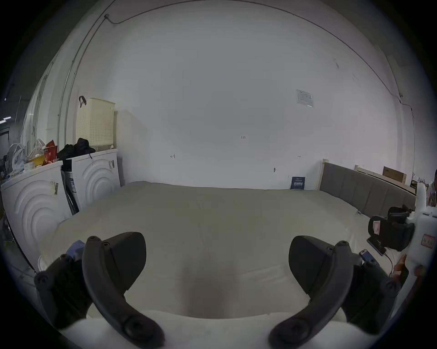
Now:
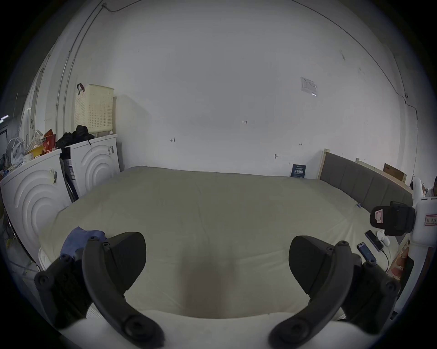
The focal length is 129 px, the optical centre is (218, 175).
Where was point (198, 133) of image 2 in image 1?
[198, 149]
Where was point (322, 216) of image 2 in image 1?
[322, 226]
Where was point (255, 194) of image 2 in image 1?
[255, 209]
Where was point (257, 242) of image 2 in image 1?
[257, 256]
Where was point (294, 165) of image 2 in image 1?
[293, 178]
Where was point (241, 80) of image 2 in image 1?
[238, 95]
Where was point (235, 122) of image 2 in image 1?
[233, 137]
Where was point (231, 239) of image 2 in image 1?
[231, 254]
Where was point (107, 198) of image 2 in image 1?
[109, 212]
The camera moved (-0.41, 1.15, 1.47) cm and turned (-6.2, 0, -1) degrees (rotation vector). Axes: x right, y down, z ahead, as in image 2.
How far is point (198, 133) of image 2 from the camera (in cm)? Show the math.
Same point in image 1: (198, 149)
Lens distortion: small
With the camera's turn undone = (198, 149) rotated by (6.2, 0, 1) degrees = (198, 134)
Shift in y = 134 − 133 = 1 px, too small to triangulate
Depth ≈ 110.2 cm
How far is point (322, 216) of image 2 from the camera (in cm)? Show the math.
Same point in image 1: (322, 226)
Lens distortion: too large to triangulate
Depth ≈ 55.3 cm
